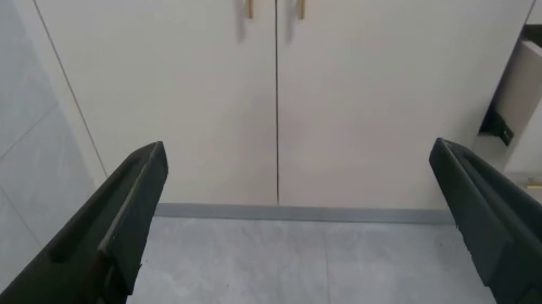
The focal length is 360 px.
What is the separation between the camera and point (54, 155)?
2.395 ft

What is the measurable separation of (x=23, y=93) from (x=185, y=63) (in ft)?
0.969

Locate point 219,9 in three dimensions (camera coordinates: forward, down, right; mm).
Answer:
(616, -245, -88)

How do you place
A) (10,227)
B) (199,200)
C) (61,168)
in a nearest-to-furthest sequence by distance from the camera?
(10,227)
(61,168)
(199,200)

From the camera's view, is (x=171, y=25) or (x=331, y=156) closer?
(x=171, y=25)

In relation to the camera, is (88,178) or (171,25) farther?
(88,178)

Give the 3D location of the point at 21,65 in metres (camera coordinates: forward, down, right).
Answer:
(0.636, -0.155, -0.449)

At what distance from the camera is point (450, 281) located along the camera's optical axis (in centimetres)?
85.4

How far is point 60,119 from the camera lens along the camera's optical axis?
0.745 metres

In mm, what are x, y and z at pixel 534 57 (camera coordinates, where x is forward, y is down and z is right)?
(593, -162, 448)

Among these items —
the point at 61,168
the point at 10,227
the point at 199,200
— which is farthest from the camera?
the point at 199,200

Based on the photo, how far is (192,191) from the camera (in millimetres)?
900

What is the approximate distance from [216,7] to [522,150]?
614mm

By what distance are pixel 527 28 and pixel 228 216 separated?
81.3 cm

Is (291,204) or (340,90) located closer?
(340,90)

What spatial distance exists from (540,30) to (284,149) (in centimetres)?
52.6

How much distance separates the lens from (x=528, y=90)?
0.608 m

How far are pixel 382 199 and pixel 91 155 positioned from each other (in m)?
0.719

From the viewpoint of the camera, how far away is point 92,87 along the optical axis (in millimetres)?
721

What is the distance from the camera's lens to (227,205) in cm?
100.1

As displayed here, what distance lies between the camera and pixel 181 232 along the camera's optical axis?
3.284ft

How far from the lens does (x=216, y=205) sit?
1004mm

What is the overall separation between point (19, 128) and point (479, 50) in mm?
841
